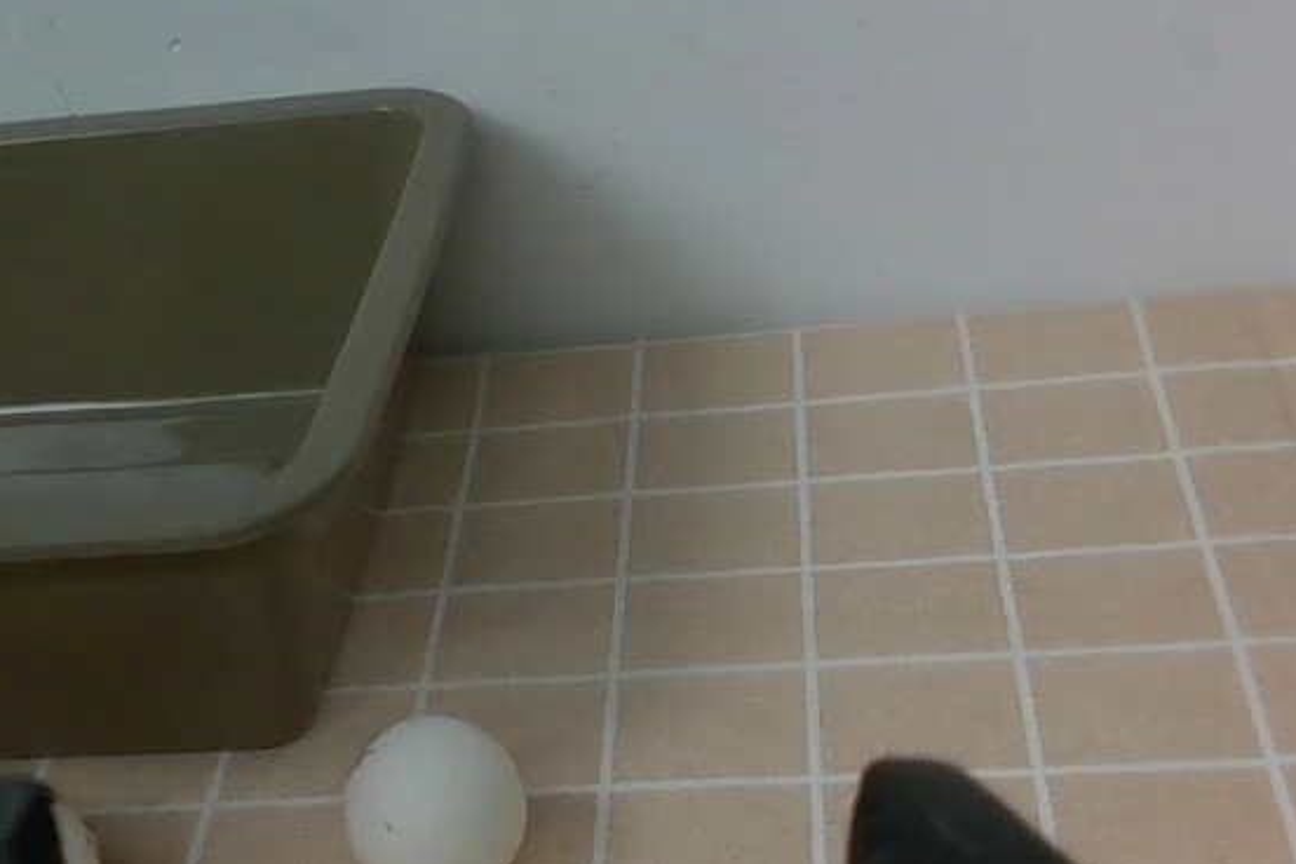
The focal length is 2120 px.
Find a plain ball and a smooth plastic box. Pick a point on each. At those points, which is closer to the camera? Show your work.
Plain ball: pixel (430, 799), depth ≈ 44.8 cm
Smooth plastic box: pixel (85, 306), depth ≈ 67.2 cm
Compare the depths: 44.8 < 67.2
Answer: plain ball
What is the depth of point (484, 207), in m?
0.66
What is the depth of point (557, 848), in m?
0.48
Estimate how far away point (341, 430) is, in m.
0.47
